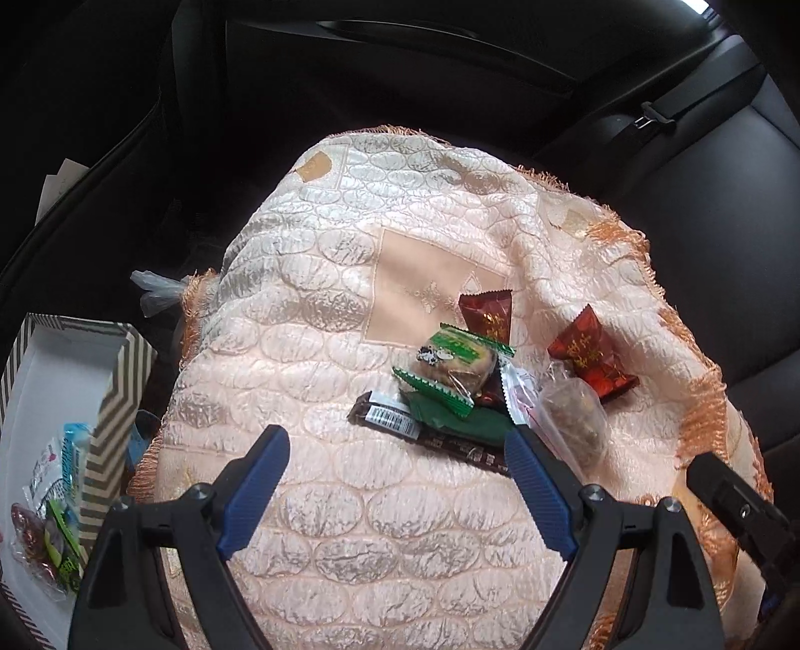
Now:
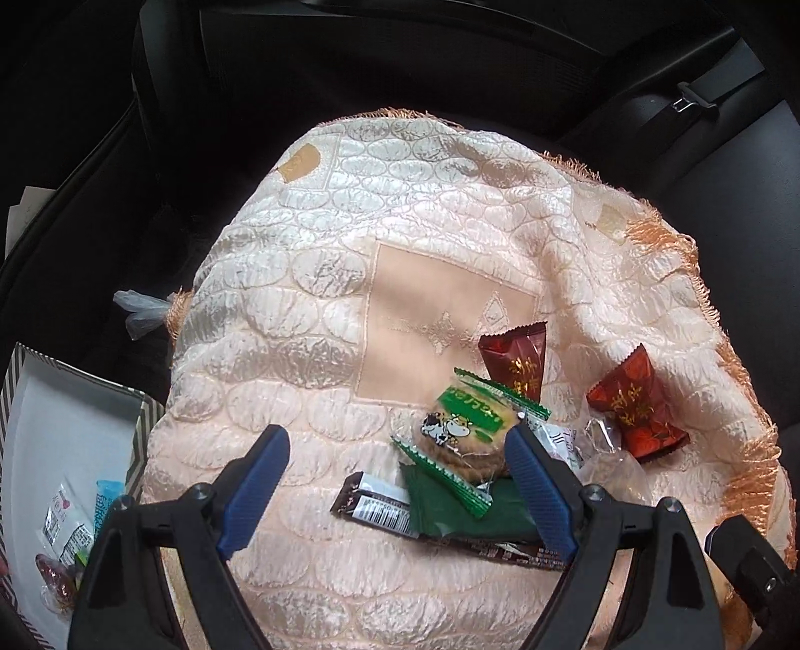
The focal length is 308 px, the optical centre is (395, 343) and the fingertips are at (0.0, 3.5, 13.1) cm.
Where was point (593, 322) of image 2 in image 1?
[550, 292]
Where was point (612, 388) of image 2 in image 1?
[567, 340]
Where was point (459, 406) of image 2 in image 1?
[445, 343]
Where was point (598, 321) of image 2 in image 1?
[555, 292]
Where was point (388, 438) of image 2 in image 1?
[390, 370]
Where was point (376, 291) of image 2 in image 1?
[381, 263]
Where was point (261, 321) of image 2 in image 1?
[294, 277]
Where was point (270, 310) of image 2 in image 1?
[302, 270]
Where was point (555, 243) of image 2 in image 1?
[521, 235]
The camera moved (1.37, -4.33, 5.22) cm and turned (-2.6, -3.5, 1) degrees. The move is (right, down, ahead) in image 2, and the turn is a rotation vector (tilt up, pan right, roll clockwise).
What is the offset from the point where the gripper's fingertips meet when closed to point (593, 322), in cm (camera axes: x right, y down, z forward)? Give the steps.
Same point in image 1: (550, 292)
Lens distortion: too large to triangulate
Estimated depth ≈ 17.6 cm
Right of the camera ≈ 13.4 cm
Down from the camera ≈ -1.4 cm
From the fingertips = (right, down, depth) - fingertips = (13.4, -1.4, 17.6) - (0.0, 3.5, 13.1) = (13.4, -4.9, 4.5) cm
Between the fingers? no
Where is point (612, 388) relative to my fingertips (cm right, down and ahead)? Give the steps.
Same point in image 1: (567, 340)
Lens distortion: too large to triangulate
Estimated depth ≈ 15.6 cm
Right of the camera ≈ 13.6 cm
Down from the camera ≈ 2.8 cm
From the fingertips = (right, down, depth) - fingertips = (13.6, 2.8, 15.6) - (0.0, 3.5, 13.1) = (13.6, -0.7, 2.5) cm
Between the fingers? no
